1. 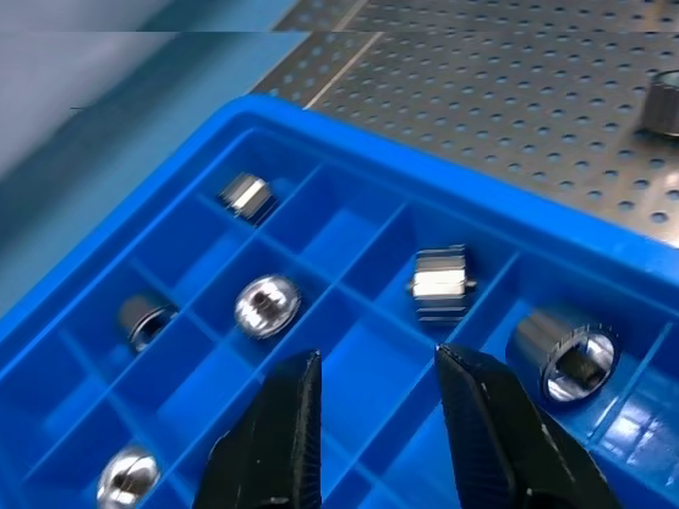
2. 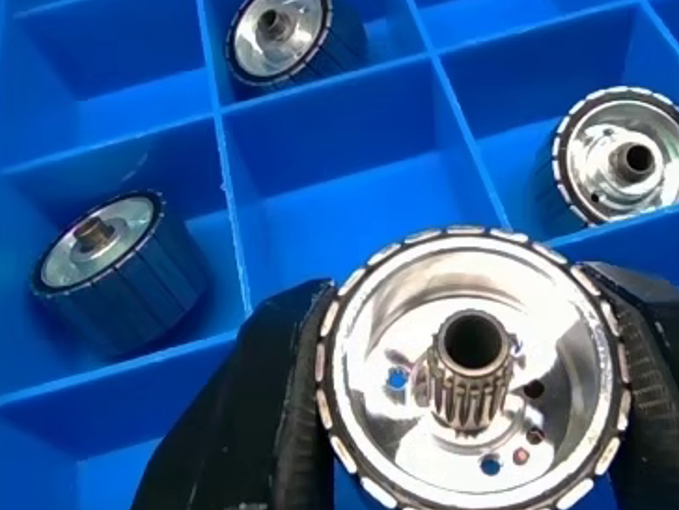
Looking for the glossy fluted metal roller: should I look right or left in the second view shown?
right
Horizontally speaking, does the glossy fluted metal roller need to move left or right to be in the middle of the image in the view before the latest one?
left
